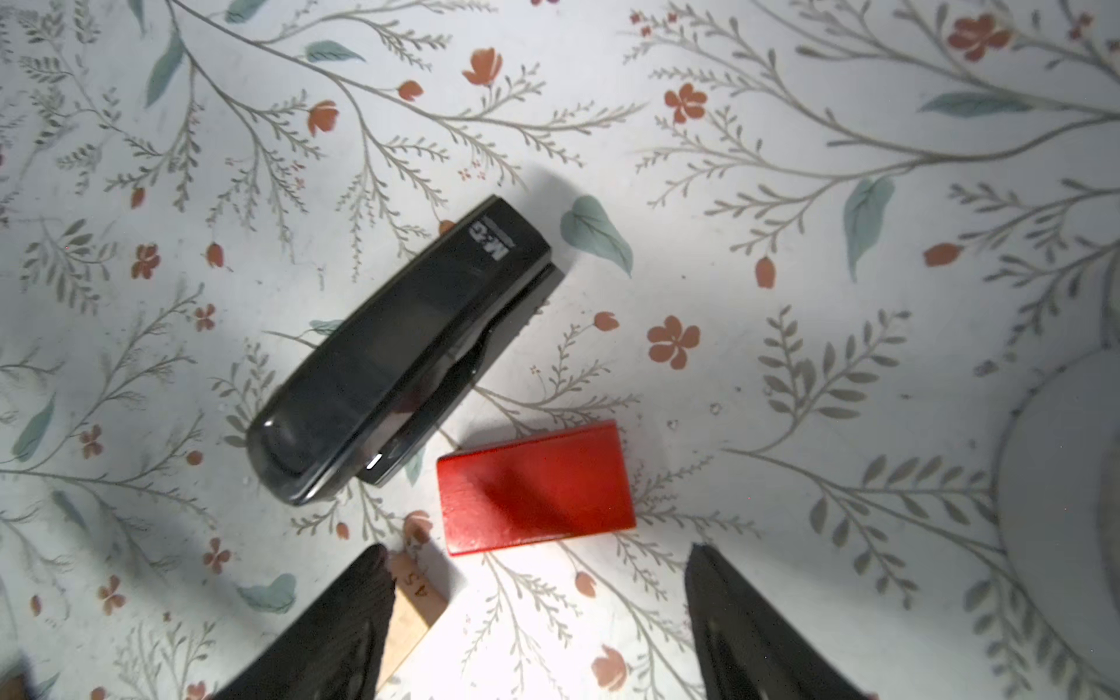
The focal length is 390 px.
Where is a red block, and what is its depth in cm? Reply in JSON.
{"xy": [546, 487], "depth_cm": 12.0}
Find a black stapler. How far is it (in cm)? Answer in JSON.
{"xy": [375, 387], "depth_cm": 10.4}
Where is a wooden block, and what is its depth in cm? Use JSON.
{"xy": [417, 606], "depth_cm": 12.7}
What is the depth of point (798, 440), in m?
0.122
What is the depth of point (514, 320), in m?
0.130
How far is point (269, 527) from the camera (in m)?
0.155
